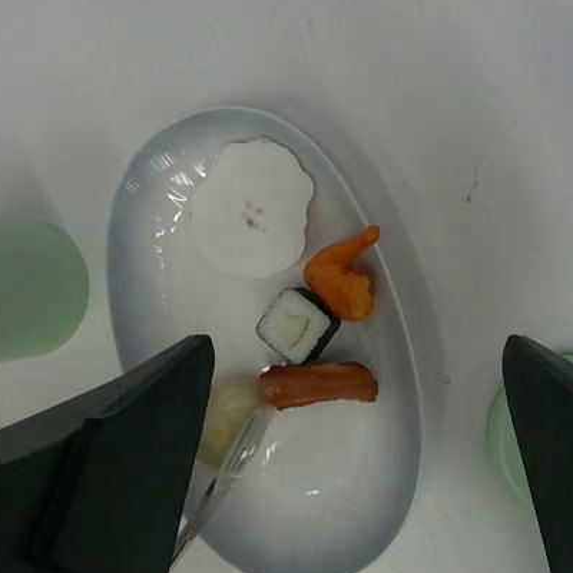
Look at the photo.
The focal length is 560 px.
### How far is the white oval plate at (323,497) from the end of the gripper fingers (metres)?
0.264

